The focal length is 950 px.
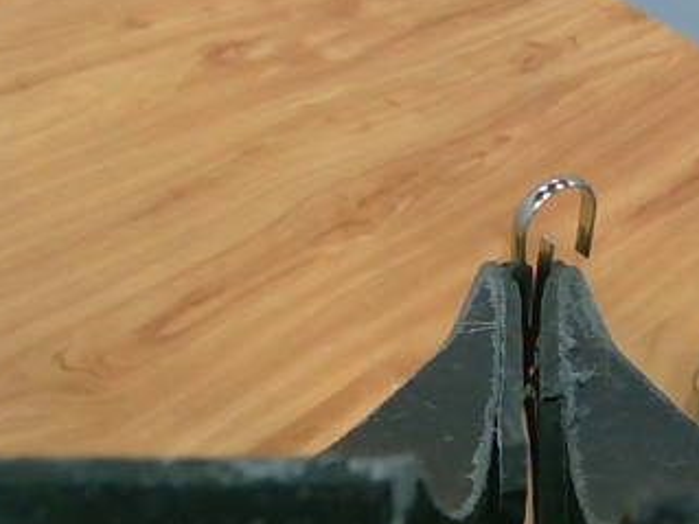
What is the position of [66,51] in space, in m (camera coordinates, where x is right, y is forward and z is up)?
(-0.189, 0.686, 0.145)

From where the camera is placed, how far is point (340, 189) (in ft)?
2.005

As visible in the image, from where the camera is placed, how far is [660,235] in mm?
611

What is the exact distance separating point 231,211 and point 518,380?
0.499 meters

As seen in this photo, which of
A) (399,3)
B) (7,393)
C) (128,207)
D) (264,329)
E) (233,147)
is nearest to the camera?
(7,393)

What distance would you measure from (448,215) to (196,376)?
0.191 meters

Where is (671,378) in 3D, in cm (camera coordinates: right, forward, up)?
(18.3, 52.5, -6.7)

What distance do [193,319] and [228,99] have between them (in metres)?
0.198

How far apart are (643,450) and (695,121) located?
0.694 metres

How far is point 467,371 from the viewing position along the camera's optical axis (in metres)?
0.098

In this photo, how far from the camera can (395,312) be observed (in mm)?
542

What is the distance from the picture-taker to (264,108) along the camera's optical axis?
663mm

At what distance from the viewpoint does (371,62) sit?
717mm

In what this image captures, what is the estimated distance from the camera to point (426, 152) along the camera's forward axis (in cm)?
64.7

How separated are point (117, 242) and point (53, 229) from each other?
0.115 feet

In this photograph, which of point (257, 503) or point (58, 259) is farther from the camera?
point (58, 259)

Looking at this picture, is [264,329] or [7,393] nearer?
[7,393]

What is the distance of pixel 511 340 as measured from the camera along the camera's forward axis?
108 mm

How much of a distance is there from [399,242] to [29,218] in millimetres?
206

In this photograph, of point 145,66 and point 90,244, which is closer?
point 90,244

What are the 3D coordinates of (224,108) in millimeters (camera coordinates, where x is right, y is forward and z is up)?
(-81, 659, 104)

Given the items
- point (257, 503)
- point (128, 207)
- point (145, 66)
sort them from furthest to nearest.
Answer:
1. point (145, 66)
2. point (128, 207)
3. point (257, 503)

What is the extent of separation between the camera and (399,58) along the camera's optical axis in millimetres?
728
